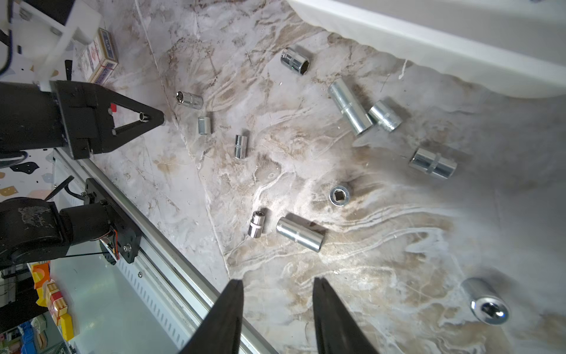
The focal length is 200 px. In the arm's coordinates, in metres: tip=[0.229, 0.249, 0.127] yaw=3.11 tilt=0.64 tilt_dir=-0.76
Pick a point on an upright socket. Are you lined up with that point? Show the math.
Upright socket: at (340, 196)
Where the gripper would land if lowered straight down: (336, 226)
Gap right in the image ≈ 0.007 m
Gap up in the image ≈ 0.031 m
Image right, in the arm's axes = (cos(yaw), sin(yaw)) = (cos(3.11), sin(3.11)) = (-1.000, 0.032)
Image up, in the arm's axes = (-sin(yaw), cos(yaw)) = (-0.032, -1.000)
Move = gap right * image right + gap up * image up = 0.007 * (-1.000, 0.032) + 0.031 * (-0.032, -1.000) = (-0.008, -0.031) m
Goal = tip + move = (0.229, 0.249) + (-0.008, -0.031) = (0.221, 0.218) m
Length of the move = sqrt((-0.008)^2 + (-0.031)^2) = 0.032 m
Lined up (within 0.02 m)? 0.032 >= 0.02, so no
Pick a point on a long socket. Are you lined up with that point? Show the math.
Long socket: at (300, 233)
Where the gripper would land if lowered straight down: (336, 226)
Gap right in the image ≈ -0.031 m
Gap up in the image ≈ -0.008 m
Image right, in the arm's axes = (cos(yaw), sin(yaw)) = (cos(3.11), sin(3.11)) = (-1.000, 0.032)
Image up, in the arm's axes = (-sin(yaw), cos(yaw)) = (-0.032, -1.000)
Move = gap right * image right + gap up * image up = -0.031 * (-1.000, 0.032) + (-0.008) * (-0.032, -1.000) = (0.031, 0.007) m
Goal = tip + move = (0.229, 0.249) + (0.031, 0.007) = (0.260, 0.256) m
Length of the move = sqrt(0.031^2 + 0.007^2) = 0.032 m
Lined up (within 0.02 m)? 0.032 >= 0.02, so no
